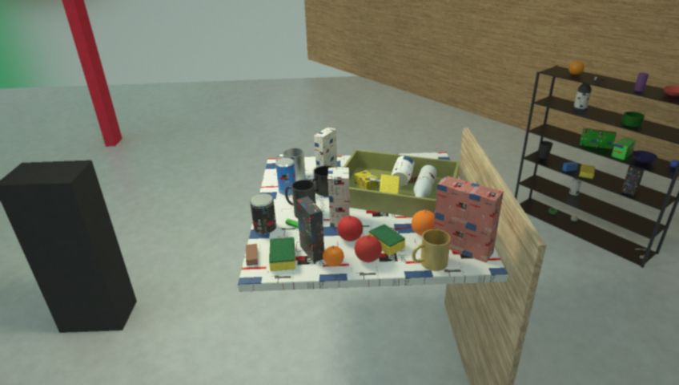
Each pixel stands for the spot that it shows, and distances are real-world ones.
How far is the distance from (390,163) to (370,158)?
0.263 feet

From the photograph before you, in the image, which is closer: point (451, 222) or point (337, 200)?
point (451, 222)

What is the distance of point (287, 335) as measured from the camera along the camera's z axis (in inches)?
89.69

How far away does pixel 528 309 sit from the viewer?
4.507 feet

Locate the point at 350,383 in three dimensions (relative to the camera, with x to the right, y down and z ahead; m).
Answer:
(0.046, 0.812, 2.035)

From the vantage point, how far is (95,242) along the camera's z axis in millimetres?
2103

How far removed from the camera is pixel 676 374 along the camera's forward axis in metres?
2.030

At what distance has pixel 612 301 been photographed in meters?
2.415

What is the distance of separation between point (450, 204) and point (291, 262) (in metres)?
0.477

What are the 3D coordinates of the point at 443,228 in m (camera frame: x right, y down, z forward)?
(0.303, 0.104, 1.399)

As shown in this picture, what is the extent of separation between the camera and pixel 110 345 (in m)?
2.258

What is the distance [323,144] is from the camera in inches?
69.20

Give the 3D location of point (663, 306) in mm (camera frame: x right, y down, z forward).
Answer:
(1605, 566, 2371)

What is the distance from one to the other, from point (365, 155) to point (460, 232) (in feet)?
1.971

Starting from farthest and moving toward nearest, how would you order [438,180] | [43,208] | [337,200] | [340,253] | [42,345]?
[42,345], [43,208], [438,180], [337,200], [340,253]

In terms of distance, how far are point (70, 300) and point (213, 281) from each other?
0.688m

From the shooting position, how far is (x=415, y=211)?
1563 mm

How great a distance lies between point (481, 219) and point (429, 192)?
1.167 ft

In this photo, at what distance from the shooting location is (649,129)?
96.08 inches

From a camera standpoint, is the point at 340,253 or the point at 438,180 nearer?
the point at 340,253

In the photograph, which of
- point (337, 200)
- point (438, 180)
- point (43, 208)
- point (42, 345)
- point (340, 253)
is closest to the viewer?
point (340, 253)

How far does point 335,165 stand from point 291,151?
18.8 cm
